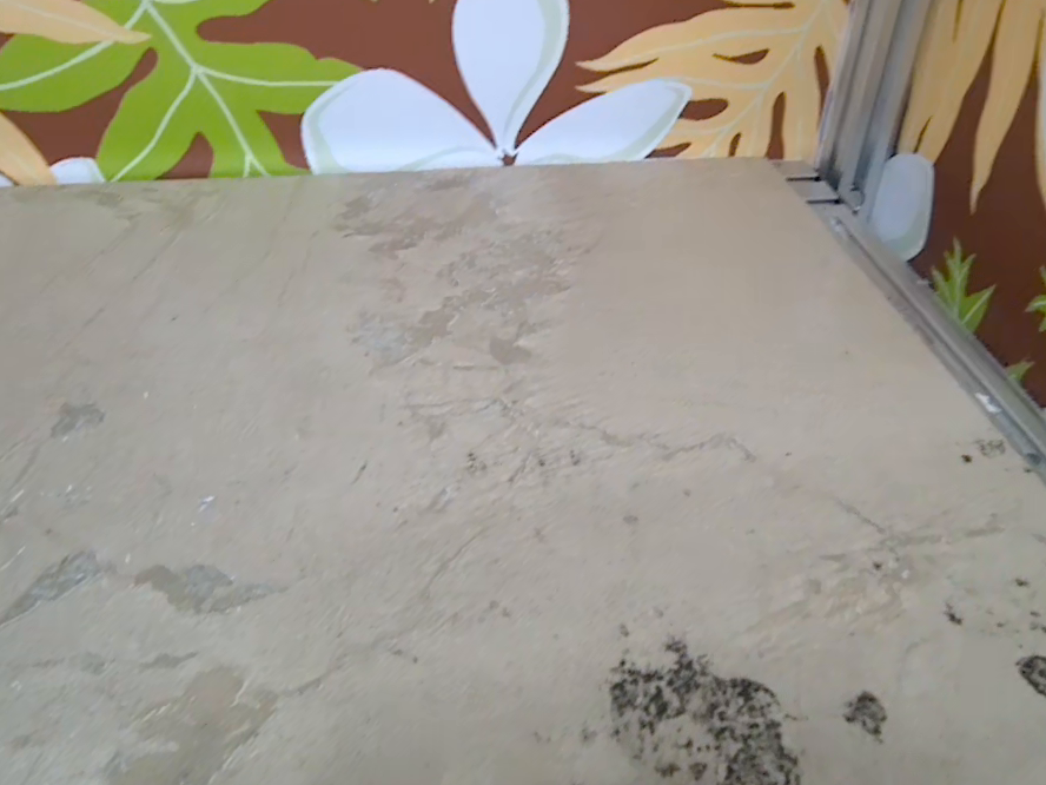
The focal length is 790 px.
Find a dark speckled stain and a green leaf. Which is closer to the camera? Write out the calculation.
Dark speckled stain: pixel (697, 725), depth ≈ 21.3 cm
Green leaf: pixel (211, 87), depth ≈ 42.9 cm
Compare the depths: 21.3 < 42.9
Closer: dark speckled stain
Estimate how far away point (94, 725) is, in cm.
20.2
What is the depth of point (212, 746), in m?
0.20
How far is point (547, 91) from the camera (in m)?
0.47
